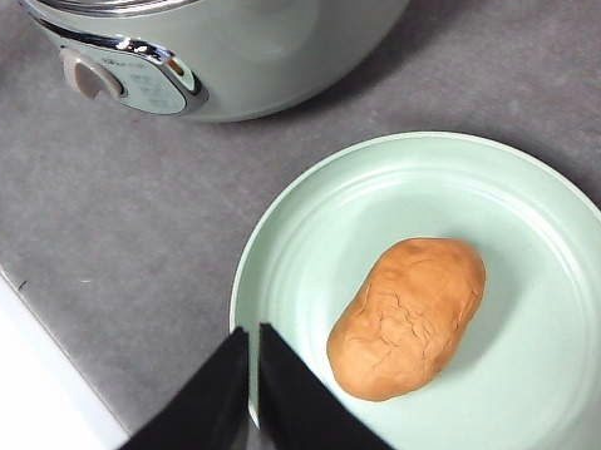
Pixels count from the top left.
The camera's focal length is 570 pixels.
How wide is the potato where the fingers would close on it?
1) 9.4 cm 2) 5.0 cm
2
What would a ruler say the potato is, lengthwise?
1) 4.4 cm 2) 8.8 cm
2
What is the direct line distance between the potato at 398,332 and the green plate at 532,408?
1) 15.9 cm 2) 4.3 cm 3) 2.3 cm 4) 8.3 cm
4
